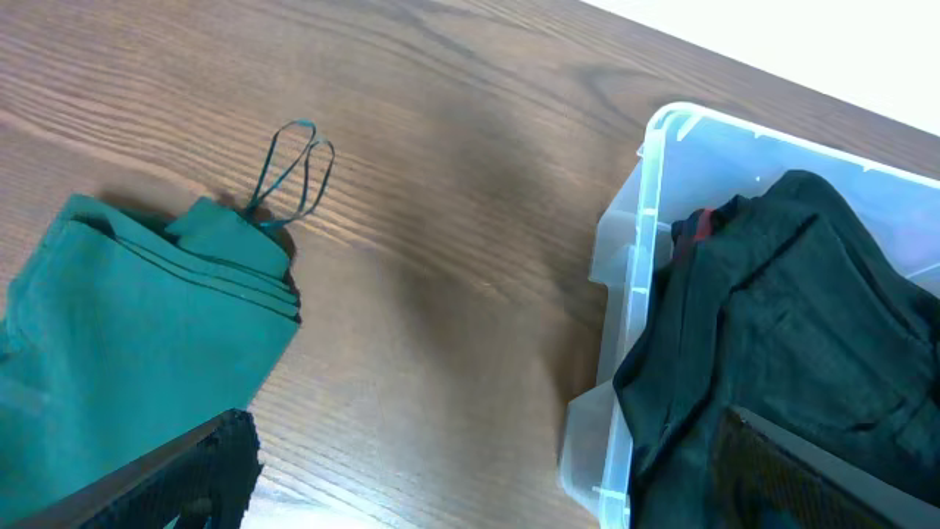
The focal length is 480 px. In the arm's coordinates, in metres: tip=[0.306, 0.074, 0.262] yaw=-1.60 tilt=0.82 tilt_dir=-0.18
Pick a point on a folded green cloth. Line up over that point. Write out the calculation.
Folded green cloth: at (132, 353)
Going straight down, the gripper lands at: (409, 439)
Offset right in the image: about -0.191 m
Offset up in the image: about 0.052 m
Image right, in the arm's axes = (cos(yaw), sin(yaw)) = (cos(-1.60), sin(-1.60)) = (-0.029, -1.000)
Image up, in the arm's axes = (-sin(yaw), cos(yaw)) = (1.000, -0.029)
Move = offset right * image right + offset up * image up = -0.191 * (-0.029, -1.000) + 0.052 * (1.000, -0.029) = (0.058, 0.189) m
New position = tip + move = (0.306, 0.074) + (0.058, 0.189) = (0.364, 0.263) m
Distance to move = sqrt(0.058^2 + 0.189^2) = 0.198 m
Lined up before the move (within 0.02 m)? 0.198 >= 0.02, so no
